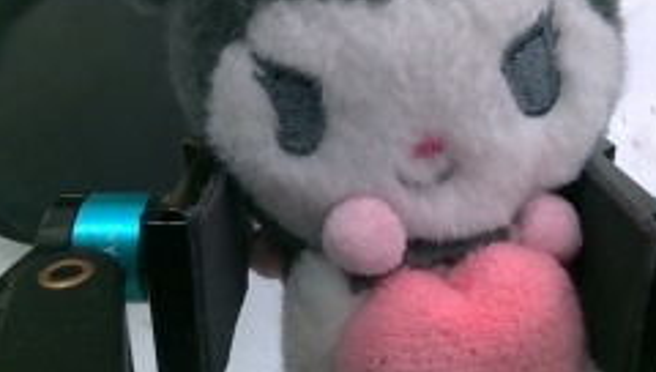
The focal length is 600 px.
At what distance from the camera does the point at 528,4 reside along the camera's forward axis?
6.8cm

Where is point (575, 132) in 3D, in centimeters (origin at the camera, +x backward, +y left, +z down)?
(-7.4, -3.1, -0.7)

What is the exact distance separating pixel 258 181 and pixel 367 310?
21 mm

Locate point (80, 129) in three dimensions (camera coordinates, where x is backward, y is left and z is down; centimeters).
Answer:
(-28.3, 11.8, -2.7)

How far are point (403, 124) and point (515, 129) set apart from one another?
14 millimetres

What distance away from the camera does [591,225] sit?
0.264ft

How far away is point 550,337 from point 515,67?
32 millimetres

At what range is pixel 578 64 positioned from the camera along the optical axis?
2.80 inches

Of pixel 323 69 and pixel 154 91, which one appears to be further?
pixel 154 91

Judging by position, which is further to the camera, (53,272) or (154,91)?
(154,91)

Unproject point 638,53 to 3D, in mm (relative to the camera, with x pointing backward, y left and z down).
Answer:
(-300, -161, -69)

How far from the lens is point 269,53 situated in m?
0.069

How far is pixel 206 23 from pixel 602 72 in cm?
4.9

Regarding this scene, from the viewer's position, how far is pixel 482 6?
66 millimetres

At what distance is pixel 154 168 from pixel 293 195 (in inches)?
8.76

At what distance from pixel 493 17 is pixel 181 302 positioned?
5.3 cm

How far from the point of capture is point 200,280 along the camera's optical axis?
0.079 metres

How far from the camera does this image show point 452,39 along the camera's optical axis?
0.066 meters

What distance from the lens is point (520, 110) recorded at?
0.071m

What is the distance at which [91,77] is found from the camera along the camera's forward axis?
0.286 meters
